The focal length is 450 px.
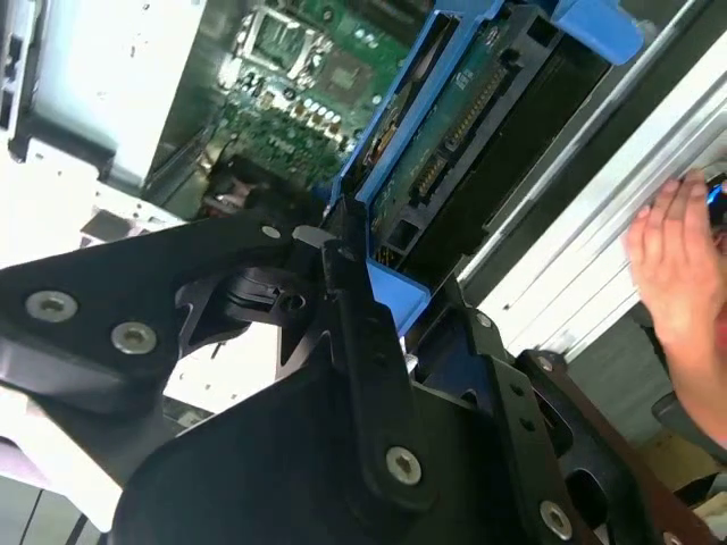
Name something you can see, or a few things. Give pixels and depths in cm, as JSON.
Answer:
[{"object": "disk", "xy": [454, 126], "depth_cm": 11.9}]

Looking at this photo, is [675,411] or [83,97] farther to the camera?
[675,411]

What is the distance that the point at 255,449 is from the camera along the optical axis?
6.4 centimetres

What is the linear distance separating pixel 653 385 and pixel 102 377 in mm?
2183

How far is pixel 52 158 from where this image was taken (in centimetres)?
29.2

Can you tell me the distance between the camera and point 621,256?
1.732ft

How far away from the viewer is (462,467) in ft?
0.249

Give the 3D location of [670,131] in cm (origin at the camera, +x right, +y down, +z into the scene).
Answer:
(31.2, -14.1, 44.9)

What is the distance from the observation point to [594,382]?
5.909ft

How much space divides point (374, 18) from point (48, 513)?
141.4 cm

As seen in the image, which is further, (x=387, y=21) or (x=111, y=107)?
(x=387, y=21)

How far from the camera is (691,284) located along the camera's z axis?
1.566 ft

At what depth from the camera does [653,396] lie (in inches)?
72.52

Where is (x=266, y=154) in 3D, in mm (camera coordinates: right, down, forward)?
(-94, -114, 446)

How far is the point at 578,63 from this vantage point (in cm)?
9.9

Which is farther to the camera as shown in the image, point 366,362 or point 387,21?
point 387,21

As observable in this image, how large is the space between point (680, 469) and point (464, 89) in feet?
7.506
